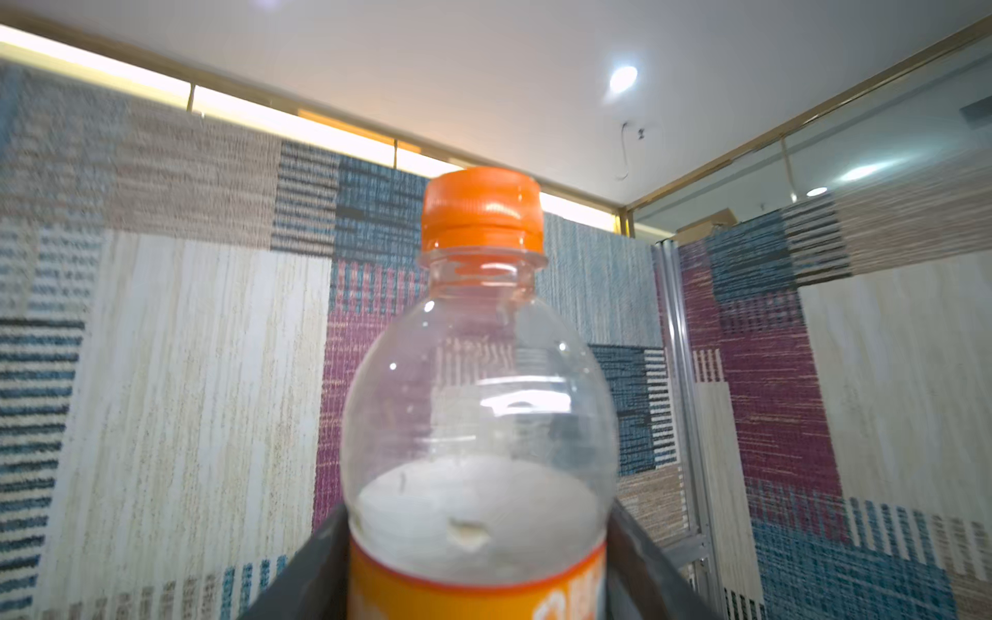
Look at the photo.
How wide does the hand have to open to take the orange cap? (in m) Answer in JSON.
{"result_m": 0.020}

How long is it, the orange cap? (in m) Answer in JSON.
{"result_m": 0.033}

